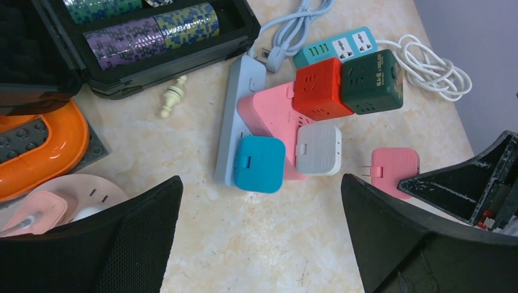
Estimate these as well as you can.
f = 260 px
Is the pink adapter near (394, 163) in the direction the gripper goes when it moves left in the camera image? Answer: No.
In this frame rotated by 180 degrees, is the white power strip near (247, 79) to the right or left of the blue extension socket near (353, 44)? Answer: Right.
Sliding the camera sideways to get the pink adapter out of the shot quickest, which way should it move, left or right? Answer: Left.
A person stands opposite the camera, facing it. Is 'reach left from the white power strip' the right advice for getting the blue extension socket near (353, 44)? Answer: Yes.
